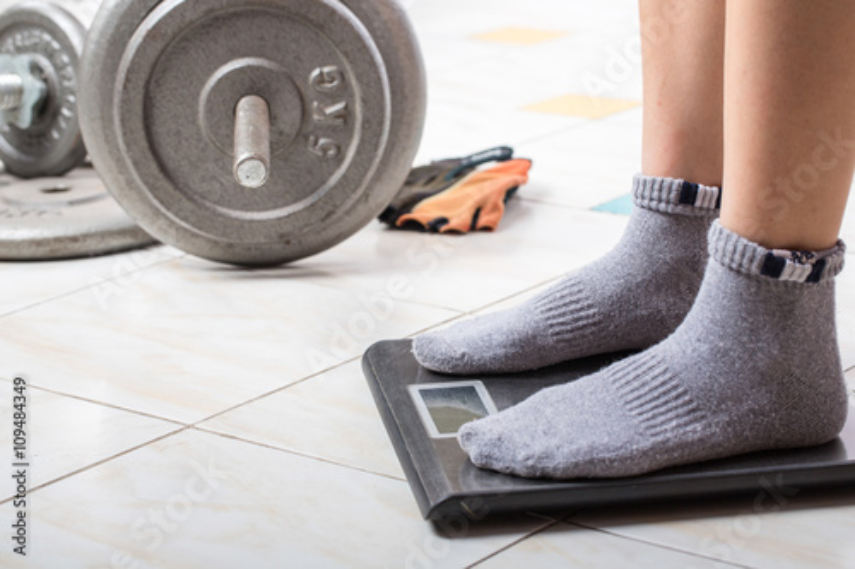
Give the depth of the orange fabric relative to the camera. Answer in mm.
Answer:
1636
depth of the scale display screen
Answer in mm.
Answer:
1128
How far back from the lens is the gray ankle sock at [693, 380] (mm)?
Answer:
1054
Is the sock cuff ribbing at [773, 260] nearer to the camera than the spot at [667, 134], or the other way round?
Answer:
sock cuff ribbing at [773, 260]
What's the depth to the spot at [787, 19] (mm)?
Answer:
983
Camera-to-spot at [430, 216] range (mm)?
Answer:
1617
